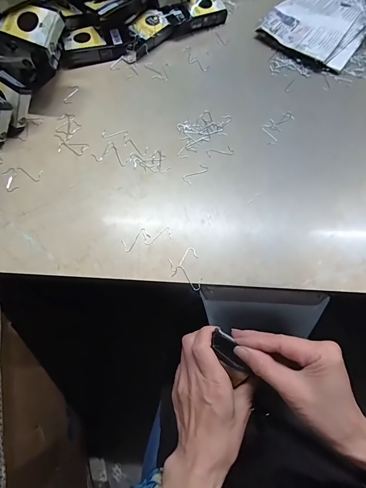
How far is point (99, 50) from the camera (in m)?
0.44
